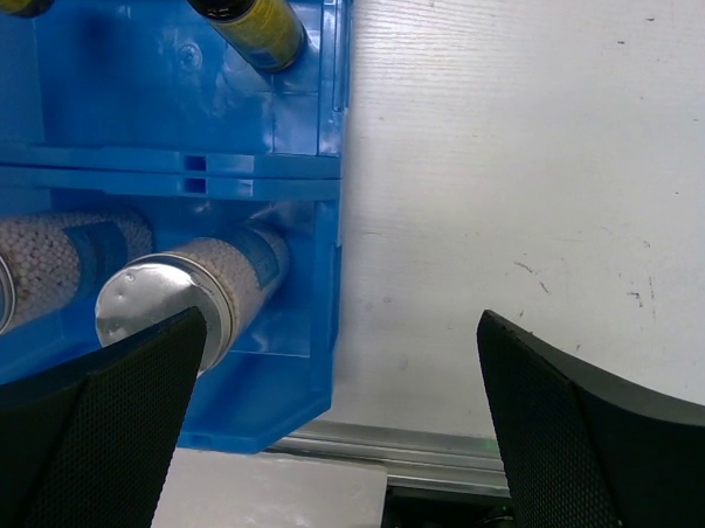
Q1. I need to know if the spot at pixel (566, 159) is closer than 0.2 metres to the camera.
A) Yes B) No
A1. B

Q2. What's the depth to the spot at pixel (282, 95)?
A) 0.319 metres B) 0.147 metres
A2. A

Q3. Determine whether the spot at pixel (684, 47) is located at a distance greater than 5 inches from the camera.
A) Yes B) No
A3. A

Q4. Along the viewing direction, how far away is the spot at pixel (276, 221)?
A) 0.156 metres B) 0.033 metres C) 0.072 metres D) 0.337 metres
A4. D

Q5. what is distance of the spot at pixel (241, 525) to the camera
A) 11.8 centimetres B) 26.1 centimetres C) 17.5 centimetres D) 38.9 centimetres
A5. D

